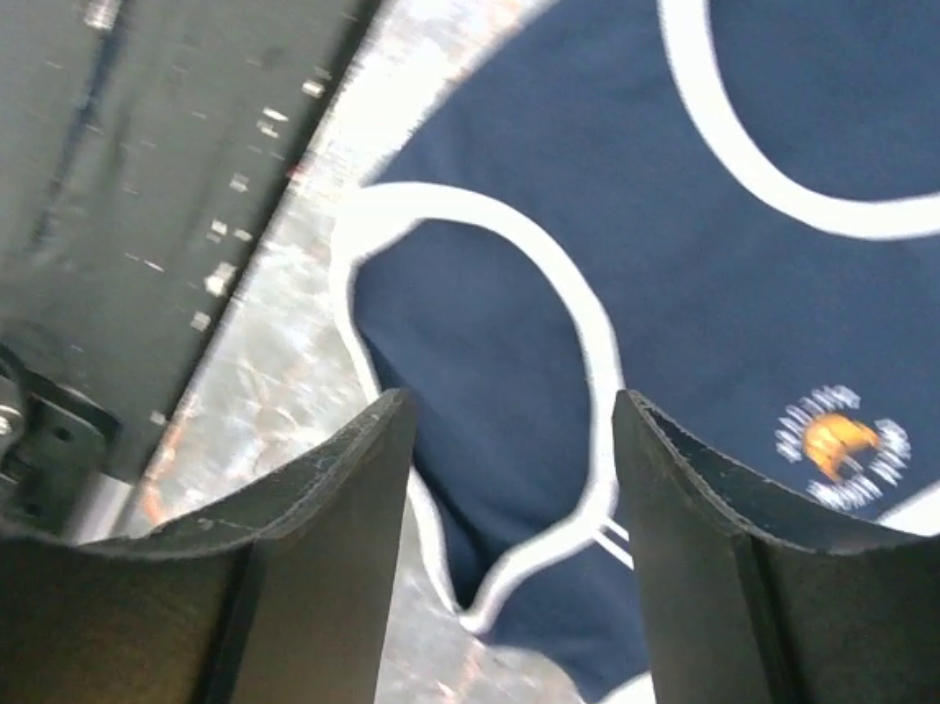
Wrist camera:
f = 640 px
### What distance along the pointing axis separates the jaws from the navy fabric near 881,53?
0.092 meters

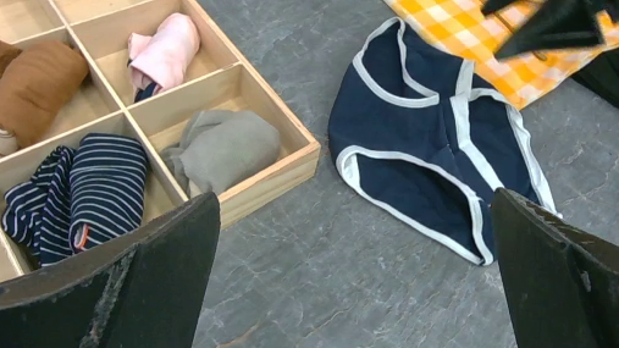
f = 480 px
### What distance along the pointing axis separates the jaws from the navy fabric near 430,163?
0.194 meters

